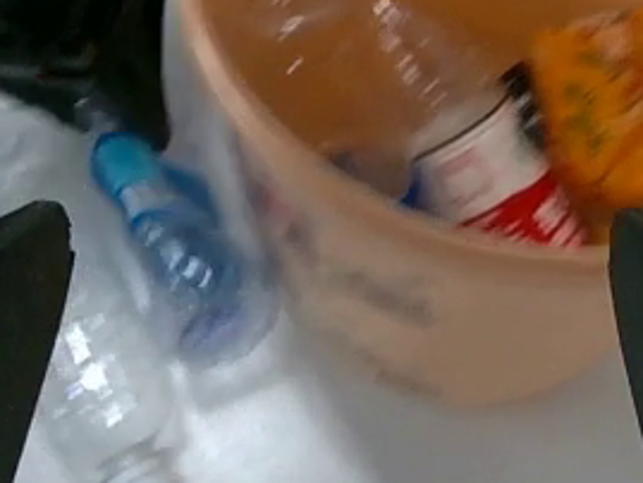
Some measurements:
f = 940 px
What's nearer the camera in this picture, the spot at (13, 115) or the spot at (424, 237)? Comparing how far the spot at (13, 115) and the spot at (424, 237) are from the camera, the nearer is the spot at (424, 237).
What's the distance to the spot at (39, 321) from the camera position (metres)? From the lens, the spot at (39, 321) is about 0.142m away.
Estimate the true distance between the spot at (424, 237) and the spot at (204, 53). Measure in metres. Measured point to point, the spot at (424, 237) and the spot at (204, 53) are 0.084m apart.
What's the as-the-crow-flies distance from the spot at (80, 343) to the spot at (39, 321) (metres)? The direct distance between the spot at (80, 343) and the spot at (39, 321) works out to 0.355m.
